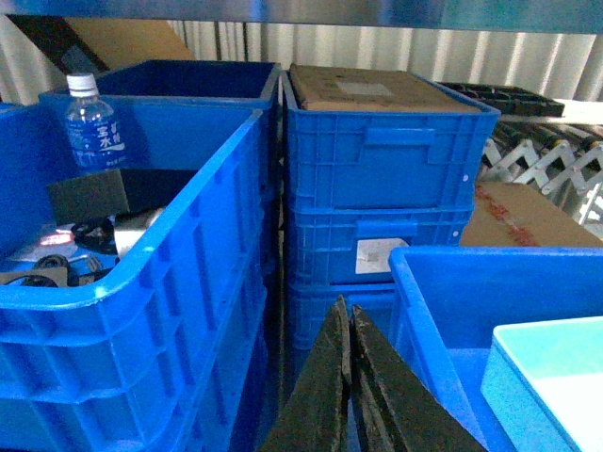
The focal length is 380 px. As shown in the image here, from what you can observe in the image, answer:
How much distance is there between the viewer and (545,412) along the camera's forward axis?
36.6 centimetres

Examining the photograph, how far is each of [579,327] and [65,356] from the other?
525 millimetres

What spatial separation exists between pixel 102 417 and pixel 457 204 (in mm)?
580

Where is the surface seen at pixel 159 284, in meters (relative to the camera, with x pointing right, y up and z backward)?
(-0.093, -0.030, -0.236)

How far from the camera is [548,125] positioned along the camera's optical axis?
118.7cm

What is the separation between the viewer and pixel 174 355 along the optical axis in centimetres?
27.5

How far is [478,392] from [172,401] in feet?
1.289

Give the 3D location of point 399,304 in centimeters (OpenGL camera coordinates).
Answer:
(10.3, -8.1, -44.7)

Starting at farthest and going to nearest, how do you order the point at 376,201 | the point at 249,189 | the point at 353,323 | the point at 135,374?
the point at 376,201, the point at 249,189, the point at 135,374, the point at 353,323

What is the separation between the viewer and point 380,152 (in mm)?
579

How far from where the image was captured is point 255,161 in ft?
1.721

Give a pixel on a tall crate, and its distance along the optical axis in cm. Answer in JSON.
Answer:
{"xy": [141, 283], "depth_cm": 20.8}

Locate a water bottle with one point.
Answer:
(91,122)

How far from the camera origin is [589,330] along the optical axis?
466 millimetres

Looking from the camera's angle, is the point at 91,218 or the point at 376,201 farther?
the point at 376,201

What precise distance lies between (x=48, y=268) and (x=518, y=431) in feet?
1.807

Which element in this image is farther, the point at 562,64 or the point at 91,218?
the point at 562,64

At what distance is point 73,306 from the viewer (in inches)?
6.68

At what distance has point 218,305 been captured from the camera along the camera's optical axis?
394mm
